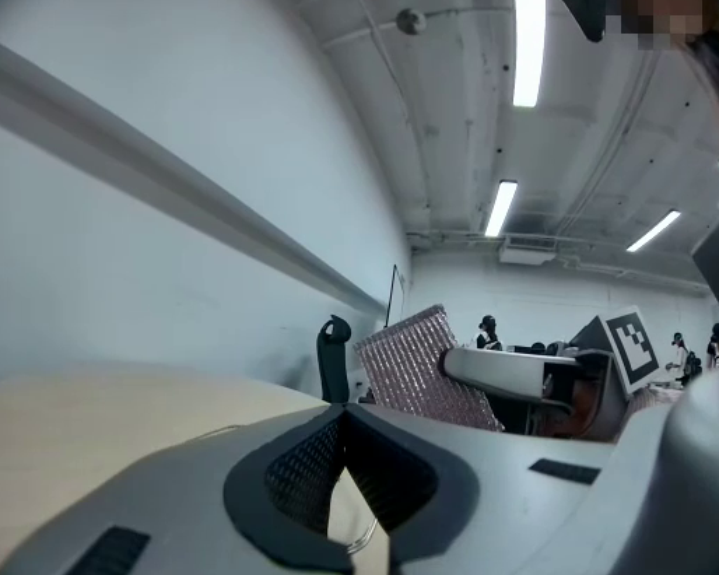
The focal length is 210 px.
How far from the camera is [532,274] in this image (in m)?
3.811

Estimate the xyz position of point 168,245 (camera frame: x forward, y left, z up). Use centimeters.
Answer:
(66.1, 76.6, 18.0)

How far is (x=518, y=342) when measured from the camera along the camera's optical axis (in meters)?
3.573

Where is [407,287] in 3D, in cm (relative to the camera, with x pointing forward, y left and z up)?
(430.2, -99.9, 0.4)

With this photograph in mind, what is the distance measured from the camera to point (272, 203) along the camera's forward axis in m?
0.980

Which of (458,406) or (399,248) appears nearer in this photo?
(458,406)

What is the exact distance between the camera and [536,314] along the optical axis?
3593 mm

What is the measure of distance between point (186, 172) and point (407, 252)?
12.920 ft

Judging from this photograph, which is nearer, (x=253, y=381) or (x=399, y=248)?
(x=253, y=381)

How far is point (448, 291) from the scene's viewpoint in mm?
4259

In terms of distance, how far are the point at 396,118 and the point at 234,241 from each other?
2.100 meters

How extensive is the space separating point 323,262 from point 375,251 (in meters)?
1.070

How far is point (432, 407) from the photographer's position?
5.92 inches

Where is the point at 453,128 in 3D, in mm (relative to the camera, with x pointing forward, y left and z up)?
(2072, -1128, 1899)

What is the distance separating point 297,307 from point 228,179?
92.8cm

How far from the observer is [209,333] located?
2.748ft

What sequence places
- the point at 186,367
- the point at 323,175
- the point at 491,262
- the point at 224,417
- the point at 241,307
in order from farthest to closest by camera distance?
the point at 491,262, the point at 323,175, the point at 241,307, the point at 186,367, the point at 224,417

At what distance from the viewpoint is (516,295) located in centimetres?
381.4

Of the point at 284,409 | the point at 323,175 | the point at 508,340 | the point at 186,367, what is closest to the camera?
the point at 284,409

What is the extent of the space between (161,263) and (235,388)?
0.575 metres

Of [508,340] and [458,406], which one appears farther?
[508,340]

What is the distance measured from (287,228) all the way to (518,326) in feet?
14.906

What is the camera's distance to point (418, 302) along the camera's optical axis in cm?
437.9
